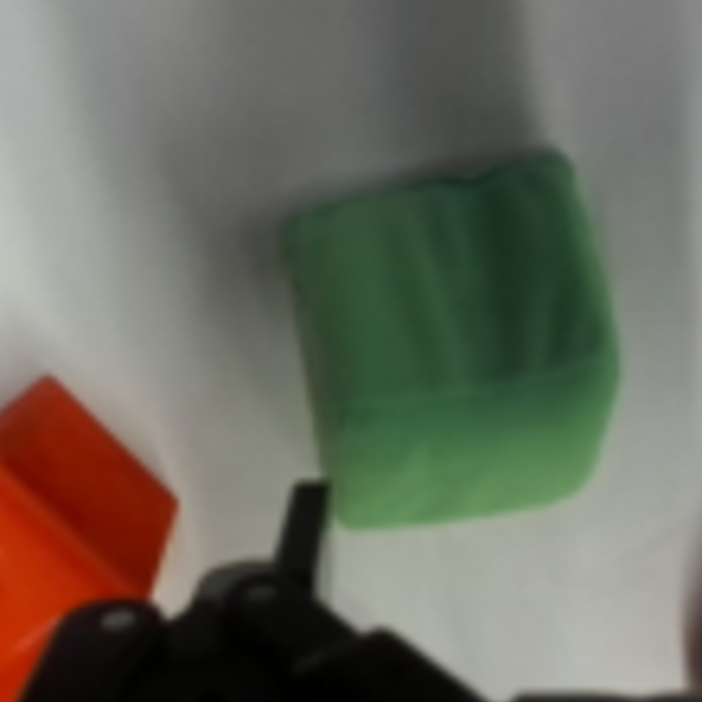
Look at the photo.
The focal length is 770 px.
Behind pixel (507, 379), at a greater camera distance, sits pixel (494, 571), by 0.07 m.
Taking depth into account, pixel (507, 35) and pixel (3, 692) are 0.21 m apart.
Pixel (379, 35) lies at roughly 0.20 m from the camera.
For pixel (245, 386) versus pixel (532, 360), the deeper object is pixel (245, 386).
The z-distance from the camera to pixel (3, 692) is 0.20 m.
